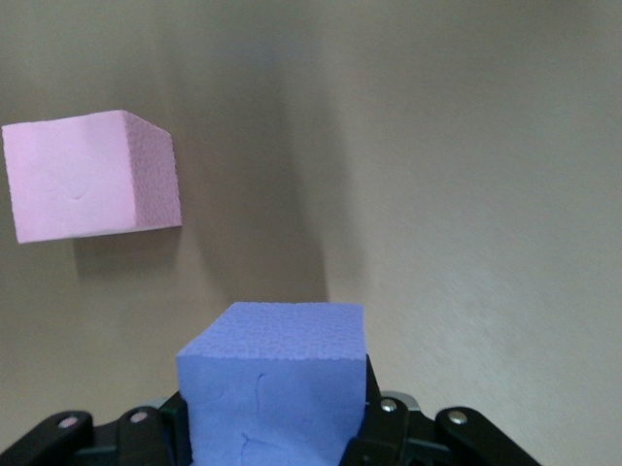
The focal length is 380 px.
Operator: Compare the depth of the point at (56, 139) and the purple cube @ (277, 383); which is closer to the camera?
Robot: the purple cube @ (277, 383)
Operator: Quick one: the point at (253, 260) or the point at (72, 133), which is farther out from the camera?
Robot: the point at (253, 260)
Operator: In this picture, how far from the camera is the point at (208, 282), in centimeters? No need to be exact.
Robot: approx. 24 centimeters
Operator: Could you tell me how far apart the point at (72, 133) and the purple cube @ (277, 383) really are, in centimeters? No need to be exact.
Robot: approx. 16 centimeters
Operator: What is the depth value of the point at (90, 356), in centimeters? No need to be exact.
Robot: approx. 26 centimeters
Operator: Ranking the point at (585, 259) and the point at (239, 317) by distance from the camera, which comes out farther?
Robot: the point at (585, 259)
